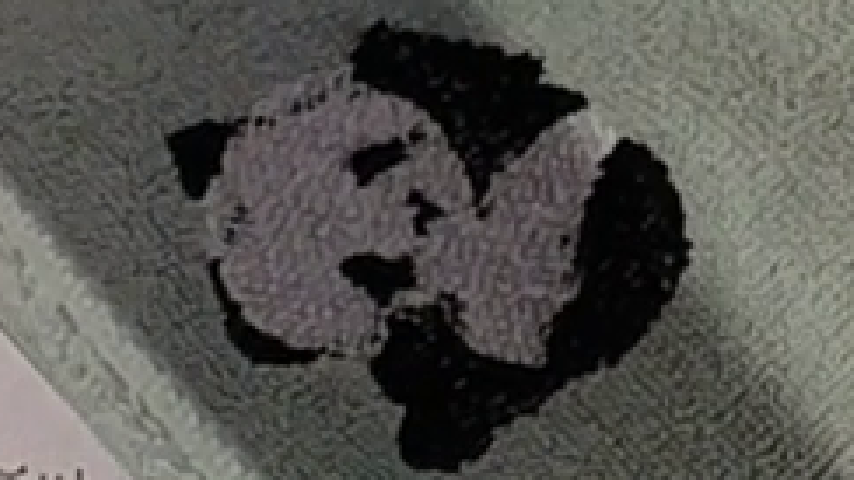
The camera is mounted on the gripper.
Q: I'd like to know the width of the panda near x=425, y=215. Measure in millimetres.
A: 55 millimetres
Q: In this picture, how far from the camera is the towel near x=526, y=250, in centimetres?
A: 14.7 centimetres
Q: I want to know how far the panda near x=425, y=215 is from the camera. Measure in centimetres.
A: 14.8 centimetres
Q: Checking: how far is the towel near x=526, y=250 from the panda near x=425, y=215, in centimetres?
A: 1.4 centimetres
